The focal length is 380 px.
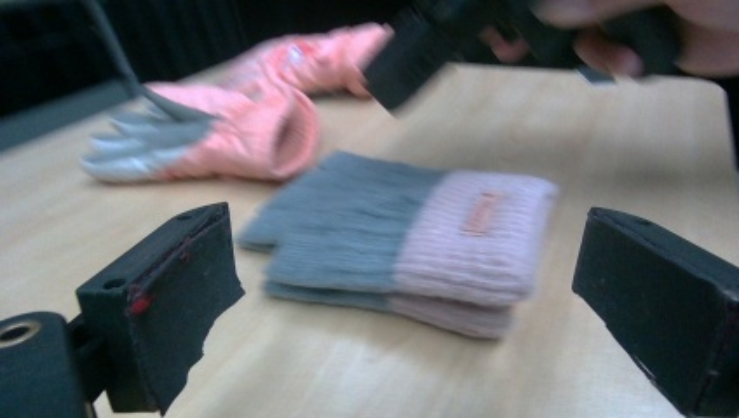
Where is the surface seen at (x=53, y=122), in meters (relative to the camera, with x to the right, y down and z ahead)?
(-1.100, -0.300, 1.309)

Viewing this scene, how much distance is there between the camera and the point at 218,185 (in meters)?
0.28

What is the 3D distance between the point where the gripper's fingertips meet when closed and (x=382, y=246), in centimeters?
6.0

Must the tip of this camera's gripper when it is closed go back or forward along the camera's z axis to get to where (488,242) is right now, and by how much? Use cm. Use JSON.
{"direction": "forward", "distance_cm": 3.6}

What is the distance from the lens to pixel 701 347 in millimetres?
63

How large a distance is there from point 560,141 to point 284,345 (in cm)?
23.5

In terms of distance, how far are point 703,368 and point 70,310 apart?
0.25 meters

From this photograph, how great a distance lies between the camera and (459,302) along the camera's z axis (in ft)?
0.49

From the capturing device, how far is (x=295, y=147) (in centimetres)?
28.6

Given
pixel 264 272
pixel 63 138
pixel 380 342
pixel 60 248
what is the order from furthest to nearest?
pixel 63 138 → pixel 60 248 → pixel 264 272 → pixel 380 342

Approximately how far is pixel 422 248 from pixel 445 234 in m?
0.01

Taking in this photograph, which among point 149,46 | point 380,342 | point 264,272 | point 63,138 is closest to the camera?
point 380,342

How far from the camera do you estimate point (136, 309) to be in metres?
0.06

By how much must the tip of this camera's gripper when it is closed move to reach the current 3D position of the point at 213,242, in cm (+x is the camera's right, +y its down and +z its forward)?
(-4.6, 0.1, -2.7)

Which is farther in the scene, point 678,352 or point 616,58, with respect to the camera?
point 616,58

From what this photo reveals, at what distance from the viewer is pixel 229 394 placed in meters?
0.15

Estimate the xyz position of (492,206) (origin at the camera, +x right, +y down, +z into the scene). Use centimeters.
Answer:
(5.4, -0.1, 16.4)

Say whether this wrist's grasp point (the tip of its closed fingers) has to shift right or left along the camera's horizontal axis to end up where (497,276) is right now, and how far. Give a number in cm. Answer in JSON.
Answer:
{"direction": "right", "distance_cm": 3.7}

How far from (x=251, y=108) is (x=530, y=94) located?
24.8 centimetres

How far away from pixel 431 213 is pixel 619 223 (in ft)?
0.30

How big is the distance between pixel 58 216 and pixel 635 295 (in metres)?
0.35

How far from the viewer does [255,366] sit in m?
0.16

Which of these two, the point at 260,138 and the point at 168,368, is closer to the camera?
the point at 168,368

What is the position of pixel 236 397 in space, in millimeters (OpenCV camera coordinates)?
(-52, 75, 147)

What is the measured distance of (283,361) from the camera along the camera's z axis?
0.518 ft

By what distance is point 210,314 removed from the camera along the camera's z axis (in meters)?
0.08
